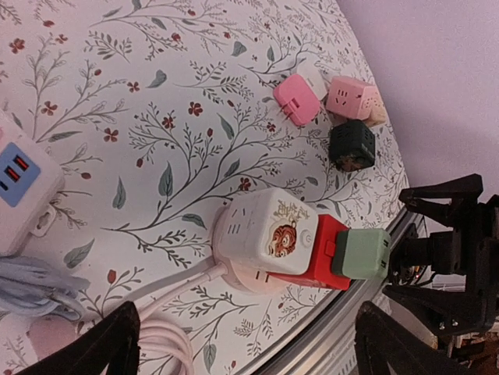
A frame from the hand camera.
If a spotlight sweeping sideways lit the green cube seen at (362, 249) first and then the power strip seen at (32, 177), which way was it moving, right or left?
left
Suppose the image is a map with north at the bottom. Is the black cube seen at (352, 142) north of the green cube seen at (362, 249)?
no
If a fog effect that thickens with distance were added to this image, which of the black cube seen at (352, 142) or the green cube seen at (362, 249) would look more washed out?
the black cube
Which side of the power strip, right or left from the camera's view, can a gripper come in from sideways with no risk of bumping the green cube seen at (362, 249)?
left
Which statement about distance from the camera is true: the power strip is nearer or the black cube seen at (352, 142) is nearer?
the power strip is nearer
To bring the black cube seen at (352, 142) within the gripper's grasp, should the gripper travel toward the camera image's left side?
no
